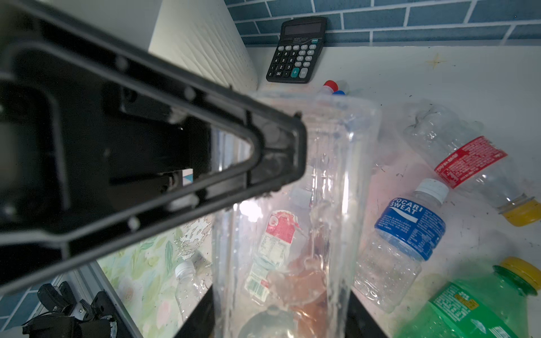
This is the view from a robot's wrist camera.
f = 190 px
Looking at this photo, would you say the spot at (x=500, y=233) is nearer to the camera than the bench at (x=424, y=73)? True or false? true
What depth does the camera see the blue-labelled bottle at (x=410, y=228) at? In camera coordinates, the blue-labelled bottle at (x=410, y=228) has a depth of 21.8 cm.
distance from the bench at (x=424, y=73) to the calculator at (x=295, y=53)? The vector from the bench at (x=424, y=73) to the calculator at (x=295, y=53) has a length of 26.7 cm.
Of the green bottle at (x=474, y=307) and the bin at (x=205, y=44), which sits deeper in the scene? Of the two, the green bottle at (x=474, y=307) and the bin at (x=205, y=44), the farther is the bin.
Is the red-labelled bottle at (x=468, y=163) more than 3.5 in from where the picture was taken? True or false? true
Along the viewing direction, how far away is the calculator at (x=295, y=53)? The estimated depth of the calculator at (x=295, y=53) from the camera is 45.6 cm.
